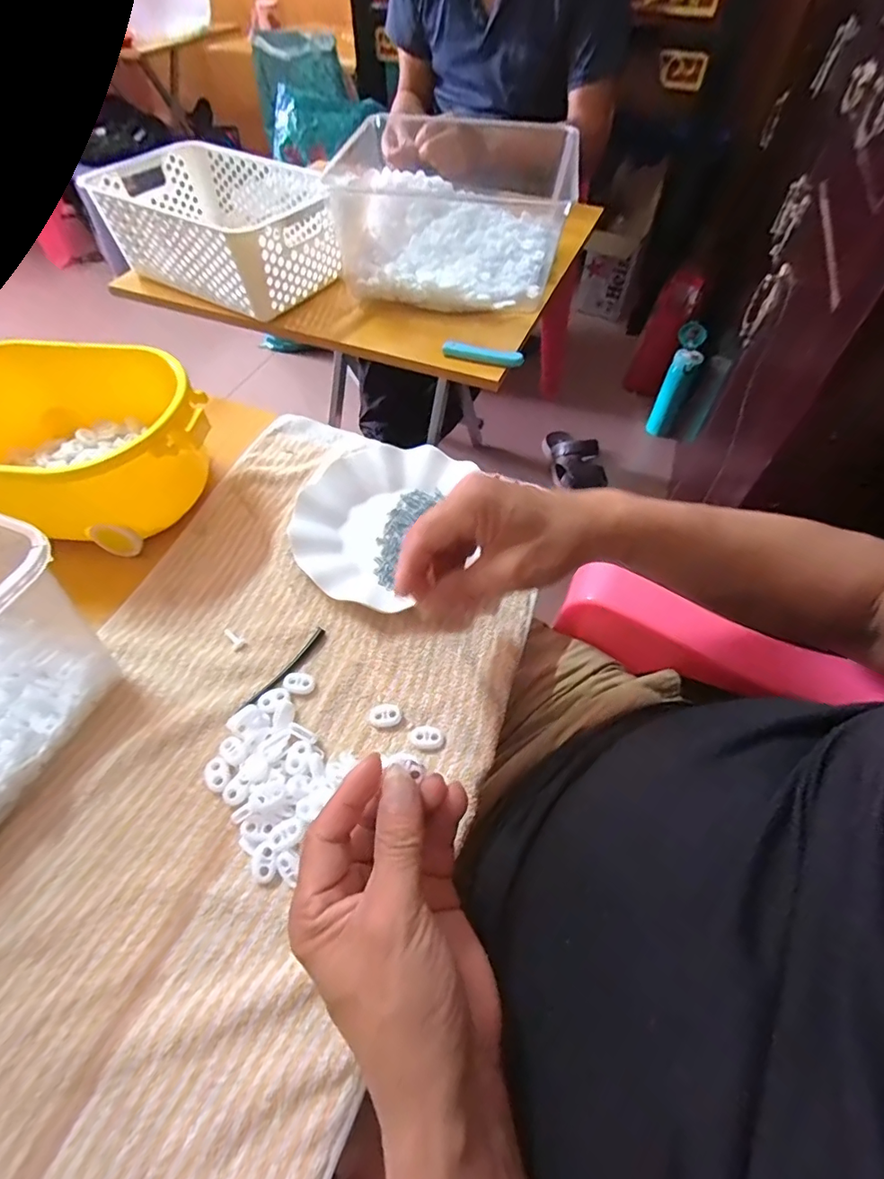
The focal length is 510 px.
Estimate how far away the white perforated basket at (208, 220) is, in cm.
69.5
